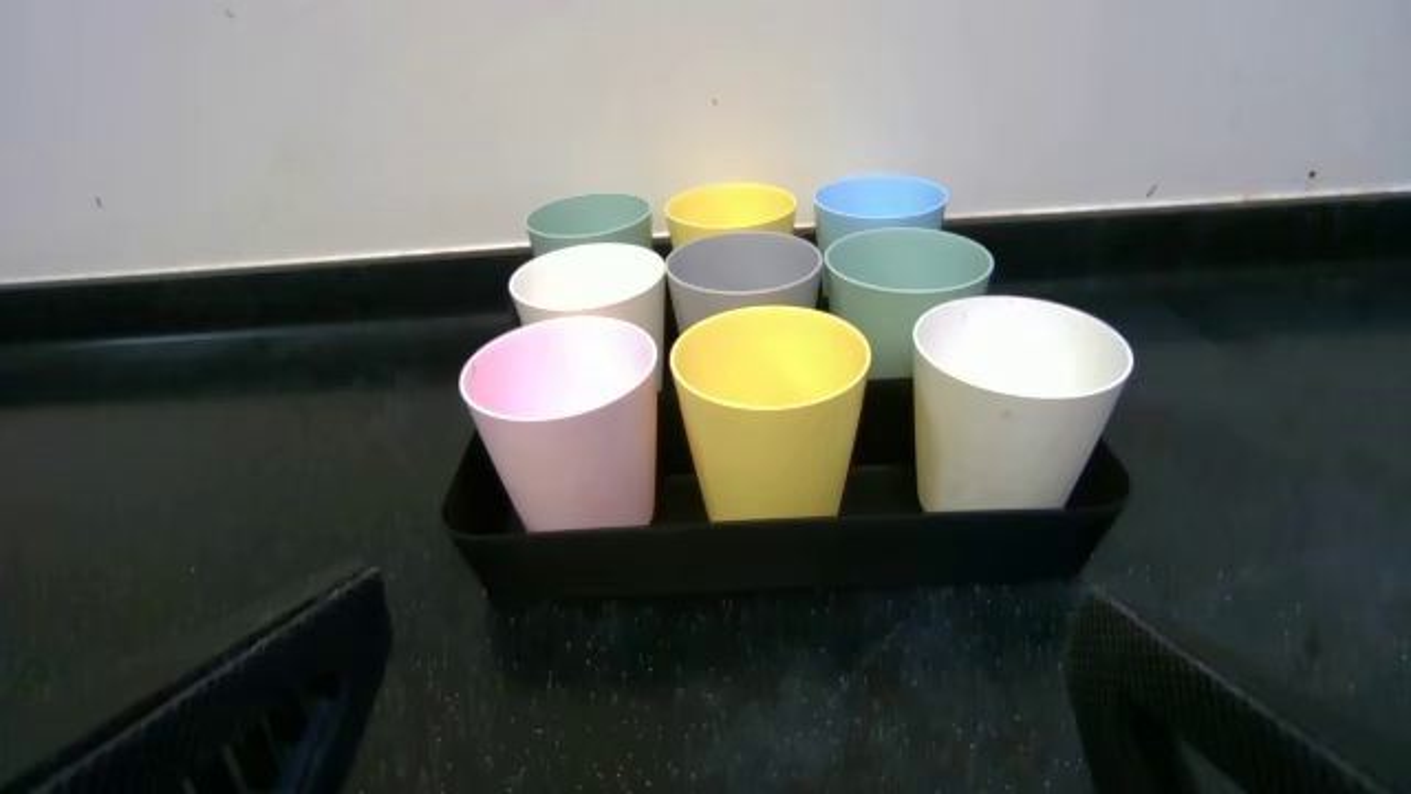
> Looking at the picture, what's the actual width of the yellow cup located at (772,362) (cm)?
~6.1 cm
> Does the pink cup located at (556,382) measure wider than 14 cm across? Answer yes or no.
No
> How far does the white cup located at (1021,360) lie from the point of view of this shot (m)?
~0.286 m
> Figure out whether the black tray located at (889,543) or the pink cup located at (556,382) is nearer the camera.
The black tray
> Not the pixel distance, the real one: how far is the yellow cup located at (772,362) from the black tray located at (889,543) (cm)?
~8.6 cm
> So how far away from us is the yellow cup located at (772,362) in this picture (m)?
~0.299 m
